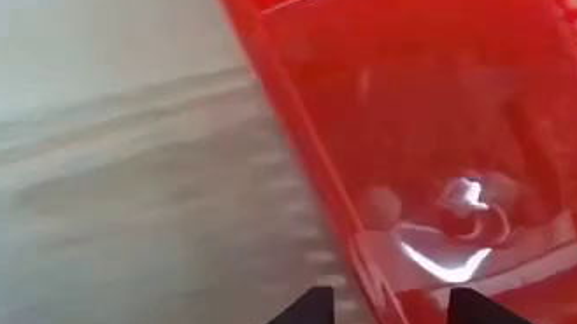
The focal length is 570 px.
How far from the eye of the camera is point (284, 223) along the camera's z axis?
0.491 ft

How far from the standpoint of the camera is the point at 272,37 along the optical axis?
0.519 feet

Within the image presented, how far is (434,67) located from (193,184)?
75 millimetres

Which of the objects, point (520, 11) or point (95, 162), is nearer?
point (95, 162)

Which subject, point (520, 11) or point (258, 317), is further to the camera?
point (520, 11)

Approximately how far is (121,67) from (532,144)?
0.12 metres

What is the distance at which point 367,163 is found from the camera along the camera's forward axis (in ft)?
0.51

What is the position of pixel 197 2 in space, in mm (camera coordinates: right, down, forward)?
(-24, -42, 159)

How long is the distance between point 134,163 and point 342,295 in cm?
6.3

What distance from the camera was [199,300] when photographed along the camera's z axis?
0.468 ft

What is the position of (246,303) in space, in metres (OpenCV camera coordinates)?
(-0.010, 0.036, 0.144)

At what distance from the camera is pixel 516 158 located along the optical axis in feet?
0.53

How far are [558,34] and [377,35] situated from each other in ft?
0.19

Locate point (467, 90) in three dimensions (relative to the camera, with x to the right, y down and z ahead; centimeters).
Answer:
(5.2, -2.1, 16.2)

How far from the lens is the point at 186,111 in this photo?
6.00 inches

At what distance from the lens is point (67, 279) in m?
0.14

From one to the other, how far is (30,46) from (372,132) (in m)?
0.09

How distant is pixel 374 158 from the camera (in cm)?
15.5

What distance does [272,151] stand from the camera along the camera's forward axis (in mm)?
153

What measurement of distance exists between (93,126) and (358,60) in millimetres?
72
